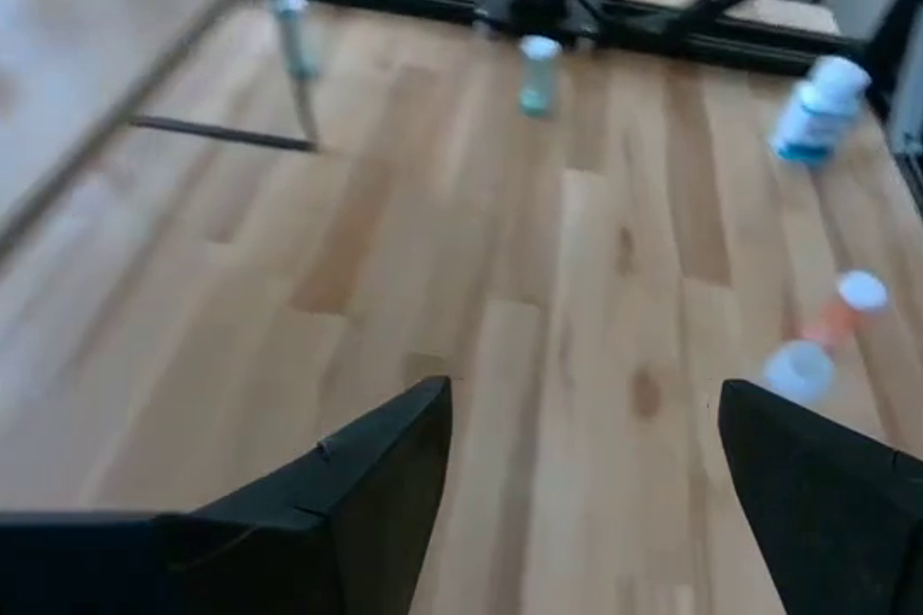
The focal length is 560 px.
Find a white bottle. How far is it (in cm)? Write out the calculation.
Pixel: (825, 102)
Edges: (790, 97), (851, 126)
Span in the image = √((851 − 790)² + (126 − 97)²) = 68 px
Physical span ≈ 5.7 cm
Distance = focal length × physical span ÷ span in the image = 560 × 5.7 ÷ 68 = 46.9 cm
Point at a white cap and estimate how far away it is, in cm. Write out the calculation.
Pixel: (863, 292)
Edges: (839, 280), (885, 303)
Span in the image = √((885 − 839)² + (303 − 280)²) = 51 px
Physical span ≈ 3.0 cm
Distance = focal length × physical span ÷ span in the image = 560 × 3.0 ÷ 51 = 32.9 cm
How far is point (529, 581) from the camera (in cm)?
28.2
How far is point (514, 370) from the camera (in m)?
0.352
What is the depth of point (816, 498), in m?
0.076
